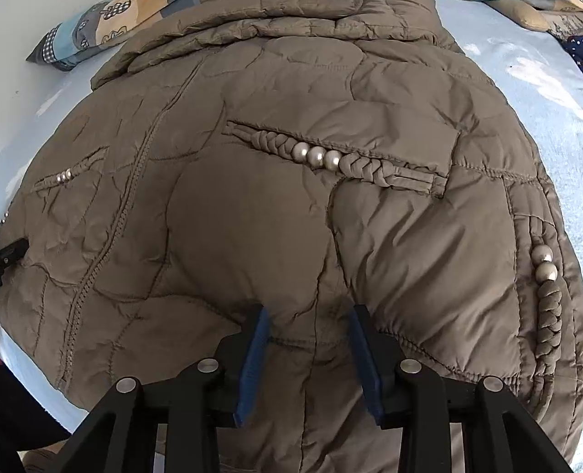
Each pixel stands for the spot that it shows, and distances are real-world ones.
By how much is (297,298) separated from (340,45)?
0.220 metres

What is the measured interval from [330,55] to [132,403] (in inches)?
9.96

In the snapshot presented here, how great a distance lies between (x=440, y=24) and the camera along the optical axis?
0.712 feet

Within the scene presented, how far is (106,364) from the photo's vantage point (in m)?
0.116

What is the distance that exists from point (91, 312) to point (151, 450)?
0.379 feet

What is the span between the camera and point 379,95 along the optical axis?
158 mm

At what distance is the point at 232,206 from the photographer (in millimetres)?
140

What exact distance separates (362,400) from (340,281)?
0.166ft

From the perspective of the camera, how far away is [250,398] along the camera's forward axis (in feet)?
0.237

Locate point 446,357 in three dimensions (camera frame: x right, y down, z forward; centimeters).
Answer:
(6.0, 4.8, 9.0)

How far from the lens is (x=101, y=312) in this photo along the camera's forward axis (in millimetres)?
132

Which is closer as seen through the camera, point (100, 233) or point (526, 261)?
point (526, 261)

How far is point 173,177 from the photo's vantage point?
0.163 metres

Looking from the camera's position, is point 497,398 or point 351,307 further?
point 351,307

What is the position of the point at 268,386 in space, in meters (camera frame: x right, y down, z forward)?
(-0.010, 0.061, 0.103)

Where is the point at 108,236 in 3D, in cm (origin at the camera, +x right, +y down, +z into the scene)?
(-12.1, 0.0, 15.8)

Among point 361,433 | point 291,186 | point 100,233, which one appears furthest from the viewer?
point 100,233

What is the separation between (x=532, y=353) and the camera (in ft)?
0.260

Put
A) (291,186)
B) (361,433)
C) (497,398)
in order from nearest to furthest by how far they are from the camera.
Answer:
(497,398) < (361,433) < (291,186)

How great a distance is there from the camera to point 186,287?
0.133 metres

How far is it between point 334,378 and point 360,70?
200 millimetres

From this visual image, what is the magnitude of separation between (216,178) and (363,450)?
0.497ft
